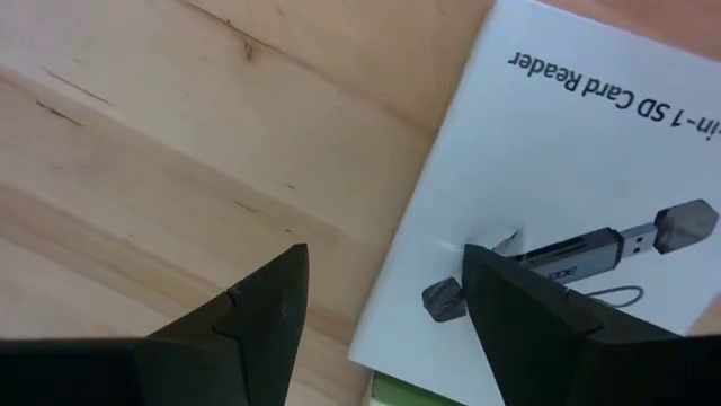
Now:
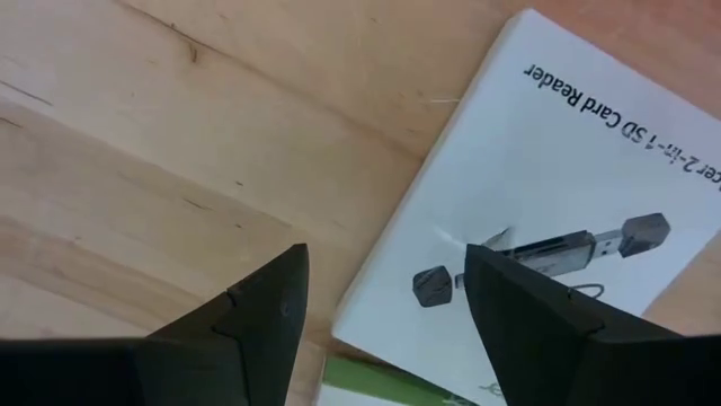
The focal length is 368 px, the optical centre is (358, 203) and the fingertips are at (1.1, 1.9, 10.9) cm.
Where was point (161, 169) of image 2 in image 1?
[213, 170]
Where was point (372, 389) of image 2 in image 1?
out of view
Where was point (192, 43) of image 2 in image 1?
[247, 39]
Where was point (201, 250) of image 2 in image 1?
[249, 254]
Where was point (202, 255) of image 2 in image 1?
[249, 259]
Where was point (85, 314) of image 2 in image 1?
[145, 312]
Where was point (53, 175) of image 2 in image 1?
[110, 173]
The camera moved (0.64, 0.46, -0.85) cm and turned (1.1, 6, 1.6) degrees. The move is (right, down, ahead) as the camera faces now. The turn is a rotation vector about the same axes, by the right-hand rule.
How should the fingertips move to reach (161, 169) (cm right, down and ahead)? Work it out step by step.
Same point in image 1: (213, 170)
Lens distortion: small
With the camera's turn undone = (213, 170) rotated by (-1.1, -6, -1.6) degrees = (166, 180)
Disparity in y = 180 − 169 = 11 px
Pixels from centre = 180 − 203 = -23 px
Depth = (focal length × move down − pixels from centre × move ahead) ÷ disparity = (368 × 0.46 − (-23) × (-0.85)) ÷ 11 = (169.28 − 19.55) ÷ 11 = 149.73 ÷ 11 = 13.6 cm
Right of the camera = (x − centre x) × depth ÷ focal length = (161 − 358) × 13.6 ÷ 368 = -7.3 cm
Down from the camera = (y − centre y) × depth ÷ focal length = (169 − 203) × 13.6 ÷ 368 = -1.3 cm
From the fingertips = (right, down, depth) − fingertips = (-7.3, -1.3, 13.6) − (1.1, 1.9, 10.9) = (-8.4, -3.2, 2.7) cm
Is that point where the fingertips would close? no
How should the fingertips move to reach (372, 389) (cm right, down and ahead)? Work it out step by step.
Same point in image 1: out of view, so can't triangulate
Depth ≈ 14.3 cm
Right of the camera = (x − centre x) × depth ÷ focal length = (372 − 358) × 14.3 ÷ 368 = 0.5 cm
Down from the camera = (y − centre y) × depth ÷ focal length = (389 − 203) × 14.3 ÷ 368 = 7.2 cm
From the fingertips = (right, down, depth) − fingertips = (0.5, 7.2, 14.3) − (1.1, 1.9, 10.9) = (-0.6, 5.3, 3.4) cm
Is that point where the fingertips would close? no
